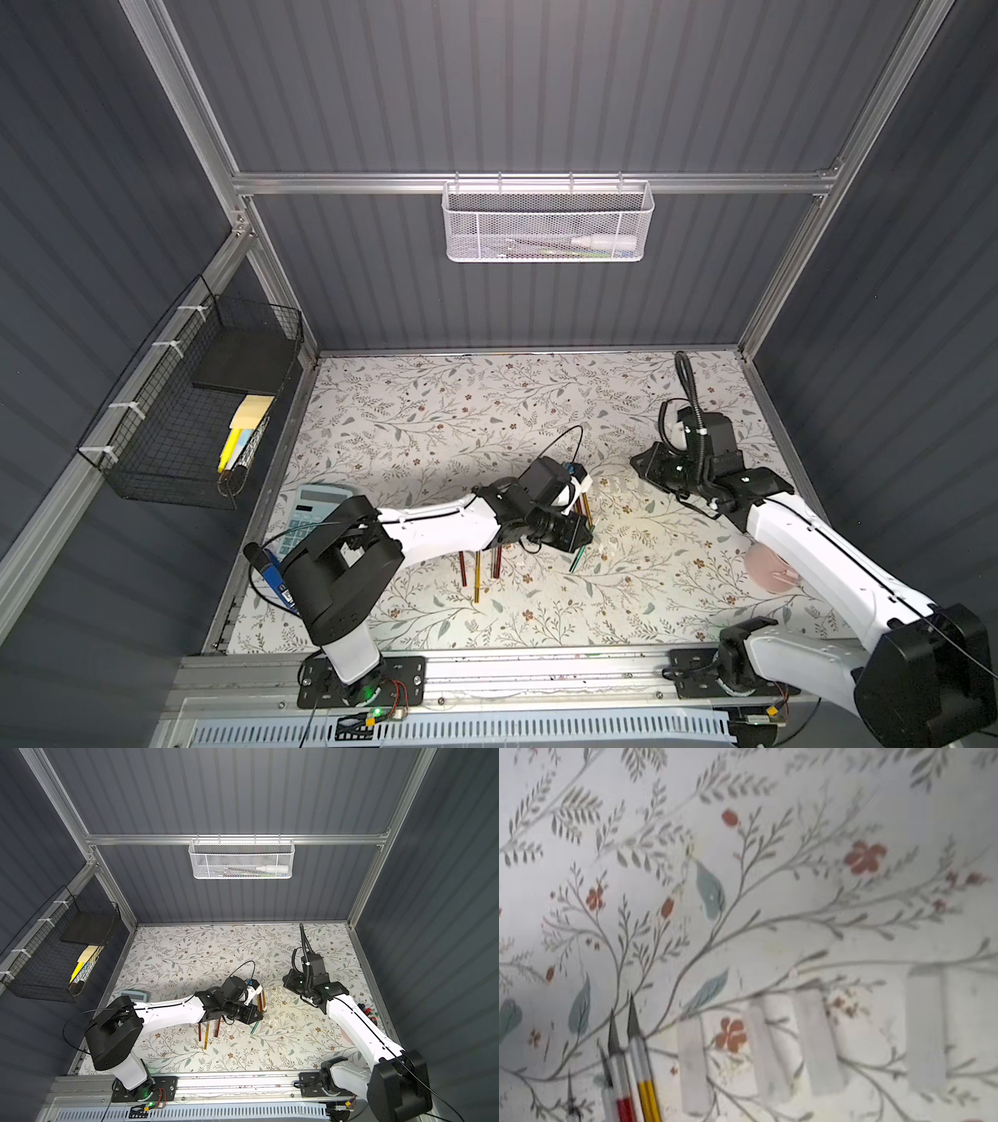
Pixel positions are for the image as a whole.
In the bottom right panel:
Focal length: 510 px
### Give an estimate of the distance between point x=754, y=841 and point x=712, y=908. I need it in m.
Approximately 0.034 m.

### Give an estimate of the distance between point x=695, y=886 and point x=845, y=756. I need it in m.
Approximately 0.082 m.

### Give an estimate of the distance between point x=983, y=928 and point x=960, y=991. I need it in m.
Approximately 0.022 m.

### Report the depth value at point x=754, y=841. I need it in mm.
About 247 mm from the camera.

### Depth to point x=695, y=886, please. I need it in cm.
Its depth is about 25.5 cm.

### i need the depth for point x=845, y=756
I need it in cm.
23.8 cm, roughly.

